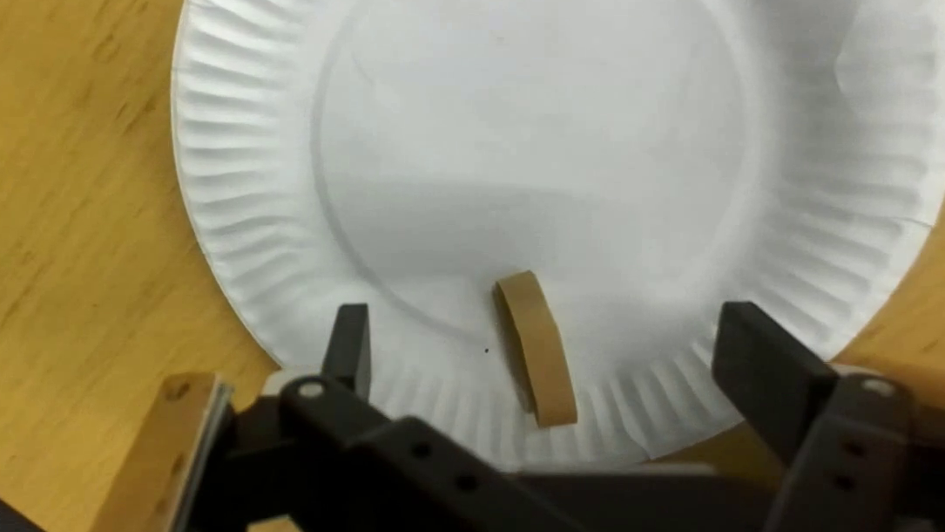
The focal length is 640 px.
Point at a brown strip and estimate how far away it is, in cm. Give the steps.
Position in the image: (539, 347)
Endpoints: (513, 274), (564, 424)
Apparent size = √((564 - 513)² + (424 - 274)²) = 158 px
Real size ≈ 5.7 cm
Distance = focal length · real size / apparent size = 640 · 5.7 / 158 = 23.1 cm
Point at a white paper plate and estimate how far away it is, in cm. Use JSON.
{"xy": [529, 103], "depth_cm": 19.9}
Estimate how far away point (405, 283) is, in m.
0.228
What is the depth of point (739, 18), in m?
0.180
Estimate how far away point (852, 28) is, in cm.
17.3
